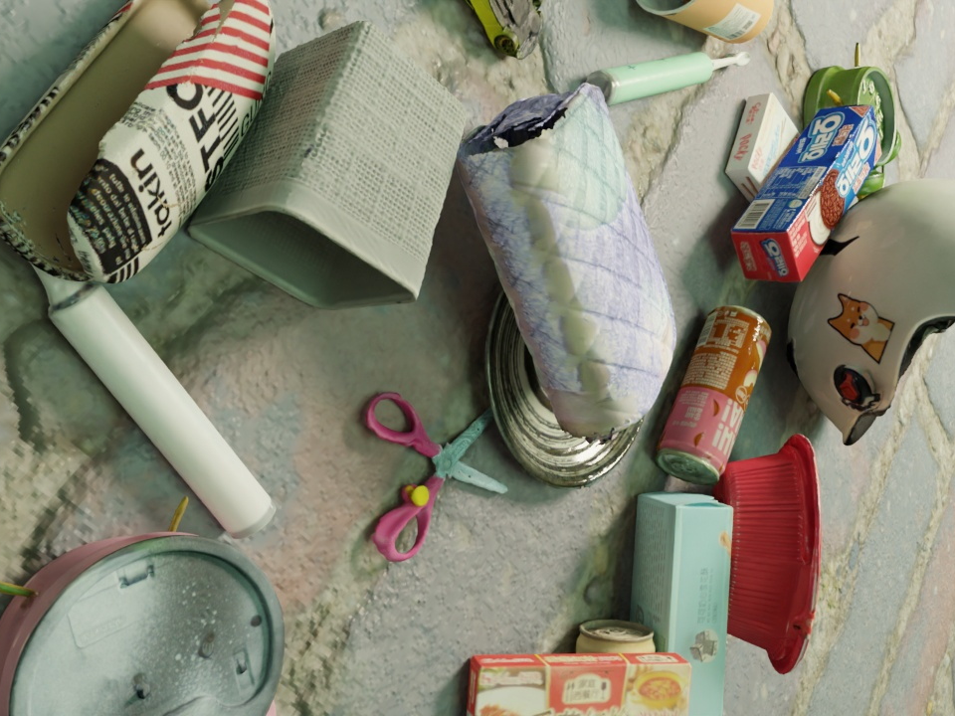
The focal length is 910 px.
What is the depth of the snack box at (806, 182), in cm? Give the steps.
Edge pixels: (866, 105), (750, 279)
True span: about 19.0 cm
Apparent span = sqrt((866 - 750)^2 + (279 - 105)^2) = 209 px
Distance from the camera = focal length * true span / apparent span = 910 * 19.0 / 209 = 82.7 cm
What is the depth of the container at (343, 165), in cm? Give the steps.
Edge pixels: (410, 59), (284, 291)
True span: about 13.4 cm
Apparent span = sqrt((410 - 284)^2 + (291 - 59)^2) = 264 px
Distance from the camera = focal length * true span / apparent span = 910 * 13.4 / 264 = 46.2 cm
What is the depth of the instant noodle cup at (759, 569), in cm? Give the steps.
Edge pixels: (762, 455), (785, 673)
True span: about 18.0 cm
Apparent span = sqrt((785 - 762)^2 + (673 - 455)^2) = 219 px
Distance from the camera = focal length * true span / apparent span = 910 * 18.0 / 219 = 74.8 cm
